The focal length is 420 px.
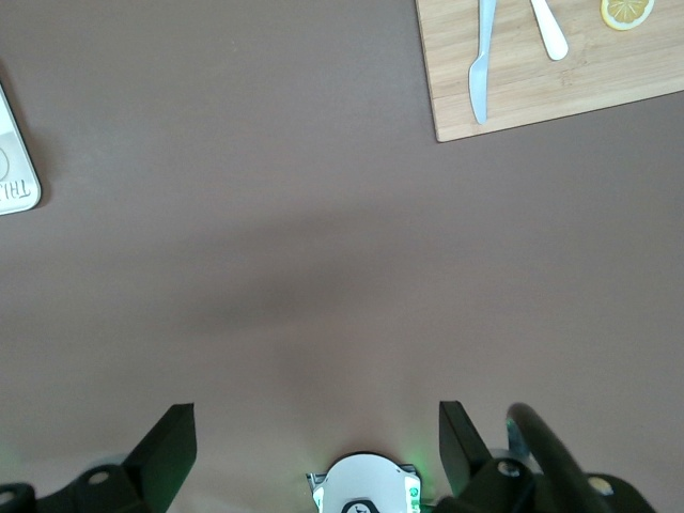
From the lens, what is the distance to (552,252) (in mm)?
585

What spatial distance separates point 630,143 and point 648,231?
0.126 m

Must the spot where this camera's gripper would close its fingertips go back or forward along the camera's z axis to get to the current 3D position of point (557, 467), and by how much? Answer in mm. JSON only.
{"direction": "back", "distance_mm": 60}

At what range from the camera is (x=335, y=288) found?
0.617 metres

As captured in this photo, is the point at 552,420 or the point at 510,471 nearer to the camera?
the point at 510,471

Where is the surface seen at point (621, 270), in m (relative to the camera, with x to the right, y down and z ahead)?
(0.396, 0.018, 0.587)

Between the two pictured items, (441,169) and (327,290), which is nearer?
(441,169)

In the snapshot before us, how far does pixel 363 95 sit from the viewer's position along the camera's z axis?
53.9cm

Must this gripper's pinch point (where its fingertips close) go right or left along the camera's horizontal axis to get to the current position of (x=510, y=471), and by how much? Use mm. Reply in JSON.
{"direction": "right", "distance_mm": 54}

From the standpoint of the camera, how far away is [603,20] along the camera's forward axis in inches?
19.34

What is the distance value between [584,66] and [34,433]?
1028 millimetres

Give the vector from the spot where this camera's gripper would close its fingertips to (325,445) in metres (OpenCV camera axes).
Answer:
(-0.022, 0.257, 0.535)

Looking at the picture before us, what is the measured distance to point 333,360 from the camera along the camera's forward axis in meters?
0.652

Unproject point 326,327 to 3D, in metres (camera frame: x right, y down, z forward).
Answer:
(-0.028, 0.106, 0.636)

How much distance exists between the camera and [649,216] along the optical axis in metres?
0.563

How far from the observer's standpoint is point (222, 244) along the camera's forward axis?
0.607m

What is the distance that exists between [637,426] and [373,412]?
0.424m

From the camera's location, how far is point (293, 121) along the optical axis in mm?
553

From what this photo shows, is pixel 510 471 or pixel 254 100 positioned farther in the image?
pixel 254 100

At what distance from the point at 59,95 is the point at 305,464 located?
2.230 feet

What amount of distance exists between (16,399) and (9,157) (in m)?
0.414

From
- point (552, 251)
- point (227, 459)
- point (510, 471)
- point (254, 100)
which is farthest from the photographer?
point (227, 459)

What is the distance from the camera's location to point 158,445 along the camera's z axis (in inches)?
4.74

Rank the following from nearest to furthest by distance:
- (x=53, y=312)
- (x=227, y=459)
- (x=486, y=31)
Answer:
(x=486, y=31)
(x=53, y=312)
(x=227, y=459)

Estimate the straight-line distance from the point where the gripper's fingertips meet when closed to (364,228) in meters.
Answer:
0.439

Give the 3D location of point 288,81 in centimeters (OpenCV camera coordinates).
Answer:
(-7.4, -23.1, 54.0)

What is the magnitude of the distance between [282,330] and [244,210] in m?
0.194
